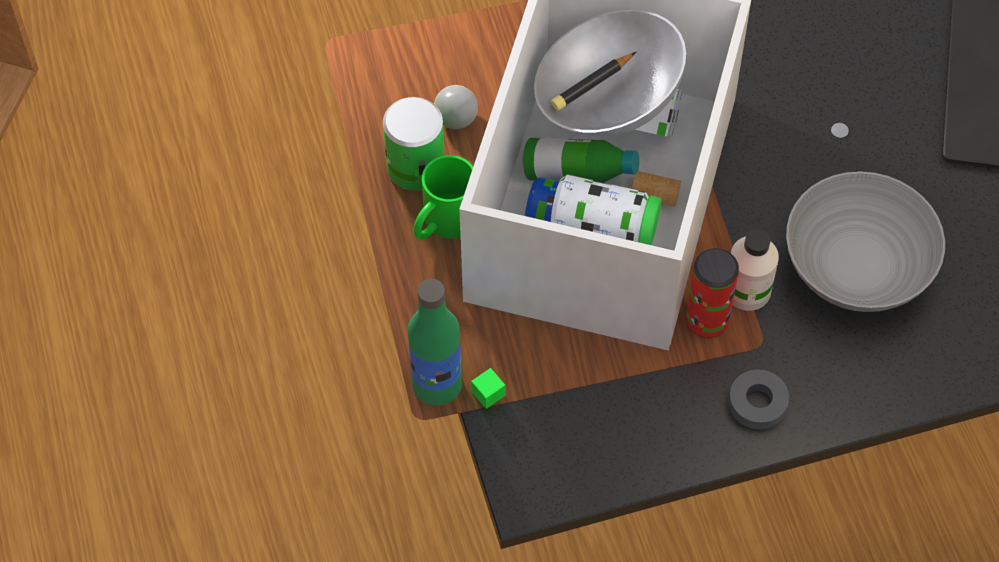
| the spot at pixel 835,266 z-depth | 2.67m |
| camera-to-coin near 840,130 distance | 2.77m |
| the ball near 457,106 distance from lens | 2.73m |
